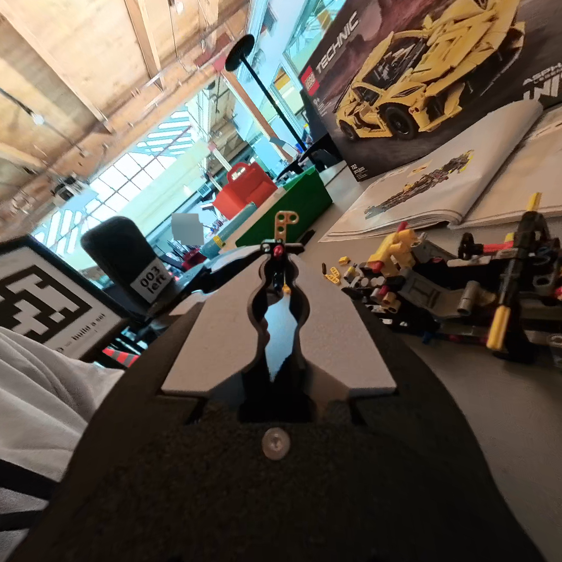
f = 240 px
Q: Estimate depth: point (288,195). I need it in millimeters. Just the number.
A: 556
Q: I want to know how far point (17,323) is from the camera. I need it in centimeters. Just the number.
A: 47.2
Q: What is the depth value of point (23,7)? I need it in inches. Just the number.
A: 87.8
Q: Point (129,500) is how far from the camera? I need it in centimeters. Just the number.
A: 4.2
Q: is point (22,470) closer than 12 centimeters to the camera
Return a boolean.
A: False
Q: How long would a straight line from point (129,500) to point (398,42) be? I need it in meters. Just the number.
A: 0.517
